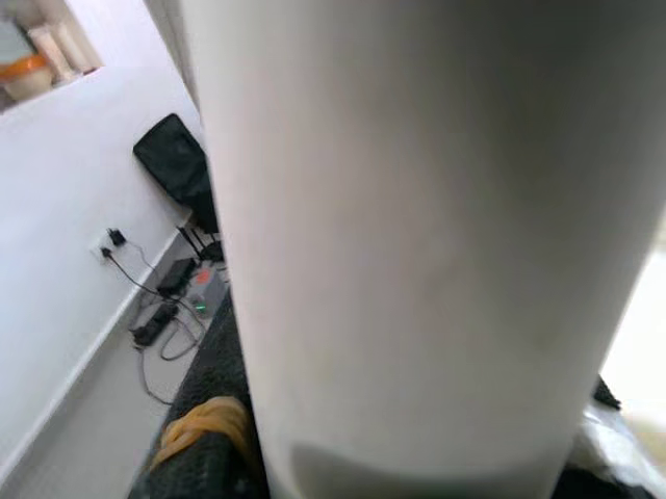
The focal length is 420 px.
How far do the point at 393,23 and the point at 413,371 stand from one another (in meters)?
0.045

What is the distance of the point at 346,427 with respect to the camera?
0.066m

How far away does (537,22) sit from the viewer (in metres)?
0.045

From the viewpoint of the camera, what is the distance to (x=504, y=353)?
58 millimetres

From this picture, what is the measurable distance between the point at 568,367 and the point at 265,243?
0.048 metres

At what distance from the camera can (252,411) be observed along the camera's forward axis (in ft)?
0.240

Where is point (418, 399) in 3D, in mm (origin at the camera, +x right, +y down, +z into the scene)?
(13, 23, 62)

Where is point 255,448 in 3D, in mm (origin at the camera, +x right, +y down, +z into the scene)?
(-13, 34, 71)

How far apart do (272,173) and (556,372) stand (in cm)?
5.0

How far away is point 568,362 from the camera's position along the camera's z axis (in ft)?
0.200

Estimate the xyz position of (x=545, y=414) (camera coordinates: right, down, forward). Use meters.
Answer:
(0.032, 0.026, 0.064)

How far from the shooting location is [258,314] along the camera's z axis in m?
0.066

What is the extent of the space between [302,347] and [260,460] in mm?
25

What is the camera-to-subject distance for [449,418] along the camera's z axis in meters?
0.063

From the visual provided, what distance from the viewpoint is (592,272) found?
0.056 meters

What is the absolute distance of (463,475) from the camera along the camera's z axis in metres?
0.066

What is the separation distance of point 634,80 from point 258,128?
45mm
